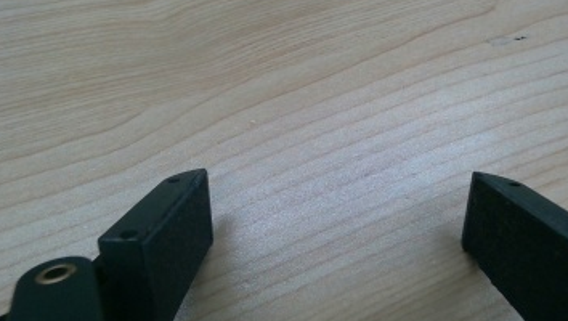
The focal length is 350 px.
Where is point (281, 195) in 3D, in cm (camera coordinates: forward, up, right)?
(11.6, -1.2, -0.1)

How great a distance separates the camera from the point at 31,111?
0.135 meters

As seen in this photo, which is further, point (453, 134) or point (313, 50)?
point (313, 50)

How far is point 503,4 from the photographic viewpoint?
0.509ft

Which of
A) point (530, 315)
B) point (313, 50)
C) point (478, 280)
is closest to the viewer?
point (530, 315)

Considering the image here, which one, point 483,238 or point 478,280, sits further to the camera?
point 478,280

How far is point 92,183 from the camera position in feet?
0.394

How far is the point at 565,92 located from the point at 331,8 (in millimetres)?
102

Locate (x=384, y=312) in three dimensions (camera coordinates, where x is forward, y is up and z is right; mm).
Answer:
(97, -44, 29)

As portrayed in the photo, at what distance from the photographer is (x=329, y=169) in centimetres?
11.9

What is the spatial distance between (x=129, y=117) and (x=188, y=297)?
7.0 centimetres

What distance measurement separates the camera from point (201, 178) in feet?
0.284

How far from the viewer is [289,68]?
141mm

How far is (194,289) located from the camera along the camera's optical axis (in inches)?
4.04

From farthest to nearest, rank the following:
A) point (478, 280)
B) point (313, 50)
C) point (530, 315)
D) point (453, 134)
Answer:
point (313, 50), point (453, 134), point (478, 280), point (530, 315)

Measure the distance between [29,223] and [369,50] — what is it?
0.449 ft

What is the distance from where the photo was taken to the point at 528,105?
5.05 inches

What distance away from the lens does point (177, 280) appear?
0.072 meters

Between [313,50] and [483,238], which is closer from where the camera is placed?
[483,238]

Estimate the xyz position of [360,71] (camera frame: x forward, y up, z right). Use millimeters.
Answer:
(139, 36, 31)

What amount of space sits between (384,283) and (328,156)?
0.149ft

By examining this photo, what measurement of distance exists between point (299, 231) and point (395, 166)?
0.041 meters
